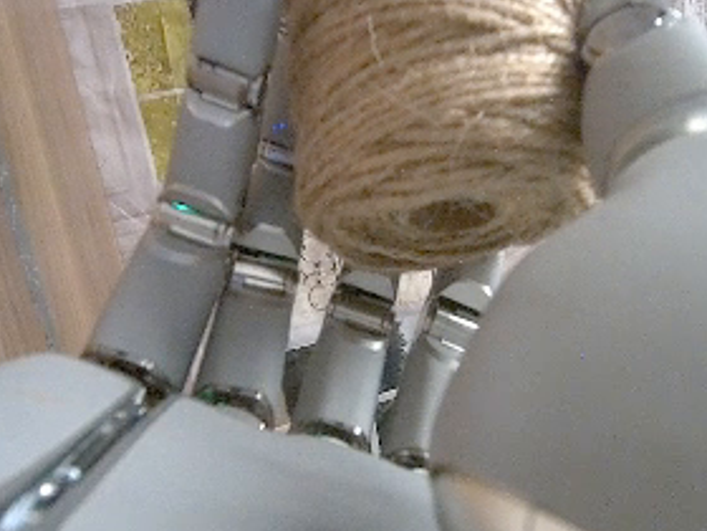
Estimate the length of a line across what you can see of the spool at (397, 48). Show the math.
Physical span ≈ 5.3 cm
Edges: (286, 48), (576, 48)
Span in the image = 576 - 286 = 290 px
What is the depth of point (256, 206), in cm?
12.1
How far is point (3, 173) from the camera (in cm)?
30.3
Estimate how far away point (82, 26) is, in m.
0.514
